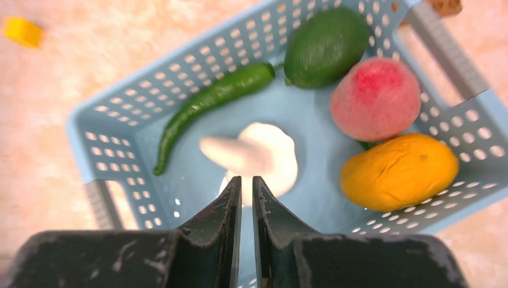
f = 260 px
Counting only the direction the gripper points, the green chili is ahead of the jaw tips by 12.3 centimetres.
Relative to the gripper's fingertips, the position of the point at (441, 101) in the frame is higher.
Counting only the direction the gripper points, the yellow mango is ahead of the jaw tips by 2.9 centimetres.
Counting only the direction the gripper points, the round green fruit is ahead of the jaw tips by 12.9 centimetres.
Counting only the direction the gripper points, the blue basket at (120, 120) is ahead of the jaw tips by 10.4 centimetres.
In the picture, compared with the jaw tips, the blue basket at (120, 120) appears higher.
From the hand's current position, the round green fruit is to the right.
